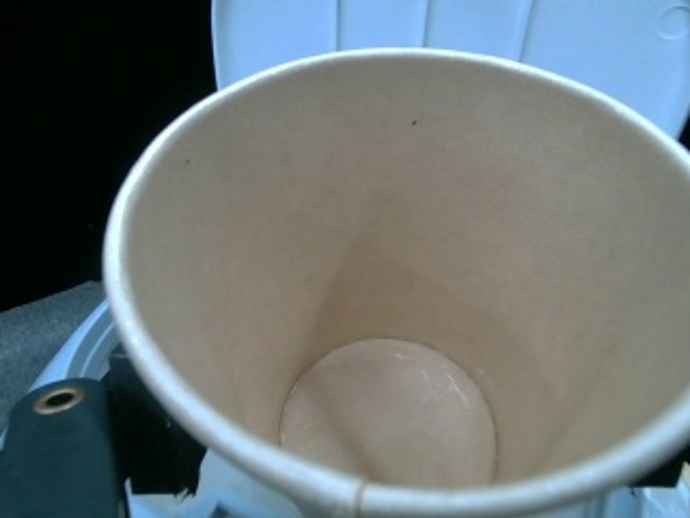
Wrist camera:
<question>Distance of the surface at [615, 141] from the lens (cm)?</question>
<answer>8.2</answer>
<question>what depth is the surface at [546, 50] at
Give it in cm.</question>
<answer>15.8</answer>
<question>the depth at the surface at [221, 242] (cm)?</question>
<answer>9.4</answer>
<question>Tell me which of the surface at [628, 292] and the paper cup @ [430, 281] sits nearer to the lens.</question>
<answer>surface at [628, 292]</answer>
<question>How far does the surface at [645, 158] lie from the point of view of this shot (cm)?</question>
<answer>7.8</answer>
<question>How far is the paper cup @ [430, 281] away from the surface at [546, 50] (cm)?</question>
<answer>8.9</answer>
